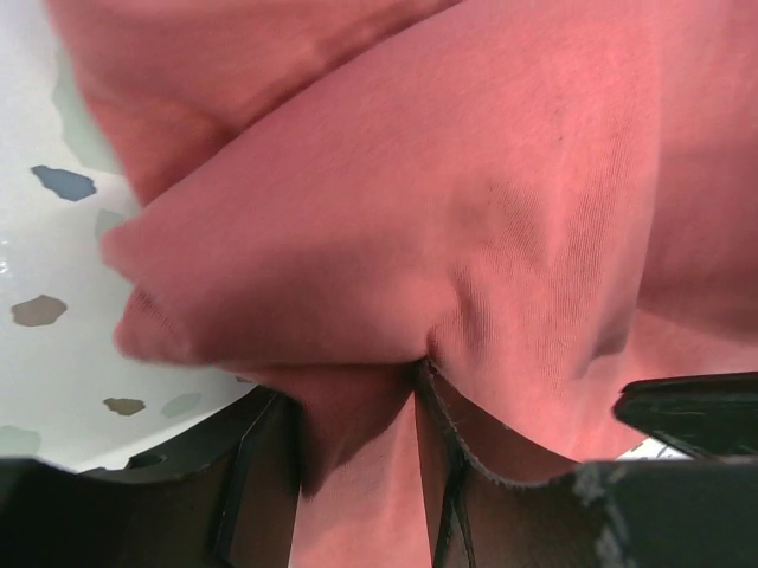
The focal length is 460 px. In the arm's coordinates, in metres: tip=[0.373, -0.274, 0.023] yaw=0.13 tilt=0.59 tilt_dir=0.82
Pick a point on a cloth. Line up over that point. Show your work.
Cloth: pixel (503, 189)
Going straight down, the gripper lands at: (361, 364)
Offset right in the picture ~ 0.027 m
Offset up in the picture ~ 0.060 m
Picture right, in the arm's axes = (cos(yaw), sin(yaw)) = (cos(0.13), sin(0.13)) = (0.992, 0.130)
Picture up, in the arm's axes = (-sin(yaw), cos(yaw)) = (-0.130, 0.992)
Move = offset right * picture right + offset up * picture up = 0.027 * (0.992, 0.130) + 0.060 * (-0.130, 0.992) = (0.019, 0.063) m
Goal = tip + move = (0.373, -0.274) + (0.019, 0.063) = (0.392, -0.211) m
Distance to move = sqrt(0.019**2 + 0.063**2) = 0.066 m
Lined up before moving (within 0.02 m)? 0.066 >= 0.02, so no
